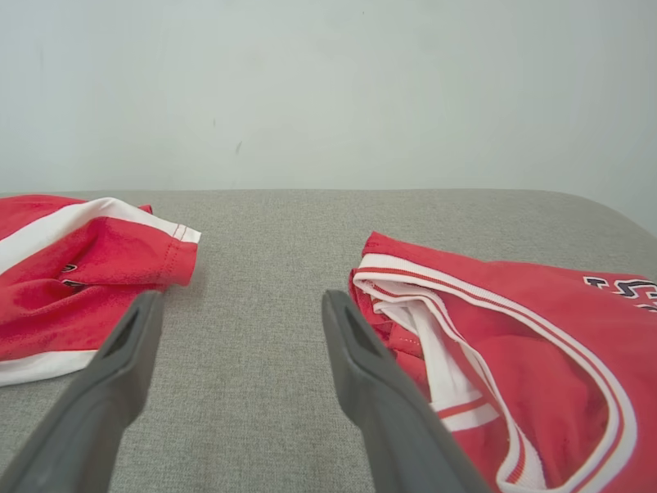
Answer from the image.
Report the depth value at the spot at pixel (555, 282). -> About 257 millimetres from the camera.
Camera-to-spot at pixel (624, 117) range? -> 589 millimetres, roughly.
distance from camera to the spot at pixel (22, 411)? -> 174 millimetres.
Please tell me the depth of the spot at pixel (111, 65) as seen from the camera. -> Estimated at 484 millimetres.
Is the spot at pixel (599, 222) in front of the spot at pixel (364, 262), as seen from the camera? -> no
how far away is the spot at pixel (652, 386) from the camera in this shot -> The camera is 184 millimetres from the spot at pixel (652, 386).
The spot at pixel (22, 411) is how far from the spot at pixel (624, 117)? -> Best guess: 723 millimetres.
